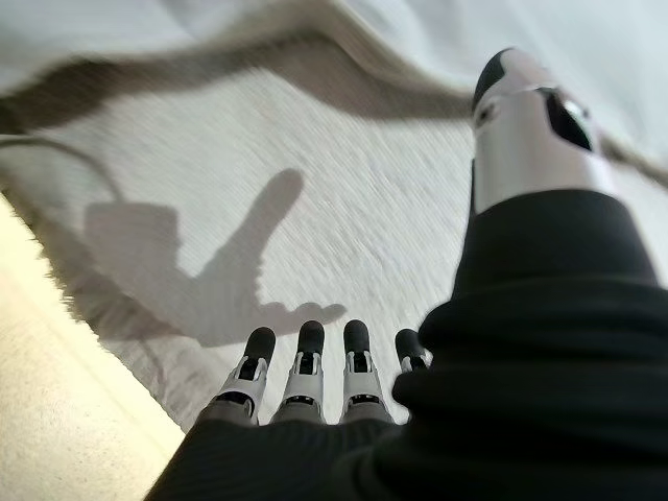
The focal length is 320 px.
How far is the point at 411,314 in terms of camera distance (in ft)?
0.62

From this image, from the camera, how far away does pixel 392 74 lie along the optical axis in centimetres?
14.4

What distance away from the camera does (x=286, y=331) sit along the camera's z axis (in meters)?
0.19

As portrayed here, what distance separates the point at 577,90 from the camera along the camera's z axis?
6.75 inches

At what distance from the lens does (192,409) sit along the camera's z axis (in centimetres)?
19.7

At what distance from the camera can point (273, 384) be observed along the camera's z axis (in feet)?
0.63

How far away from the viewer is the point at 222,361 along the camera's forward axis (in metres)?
0.18
